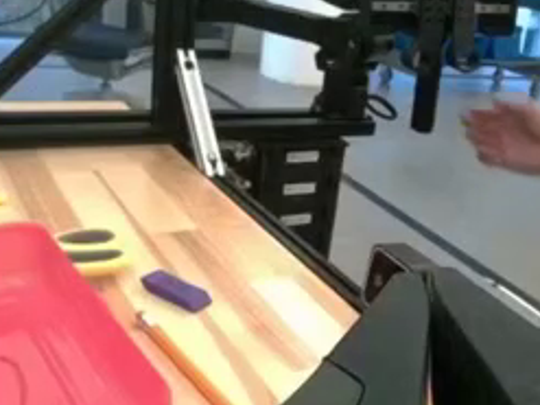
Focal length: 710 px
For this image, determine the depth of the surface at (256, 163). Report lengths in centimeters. The camera is 89.1 cm from the surface at (256, 163).
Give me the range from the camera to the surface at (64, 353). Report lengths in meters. It's roughly 0.418 m from the lens.
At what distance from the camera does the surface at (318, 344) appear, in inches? Estimated at 18.1 in.
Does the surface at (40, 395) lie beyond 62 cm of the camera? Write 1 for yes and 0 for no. 0
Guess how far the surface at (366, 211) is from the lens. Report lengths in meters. I'd estimate 3.072 m.
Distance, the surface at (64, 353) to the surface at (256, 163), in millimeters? I'd say 501 mm.
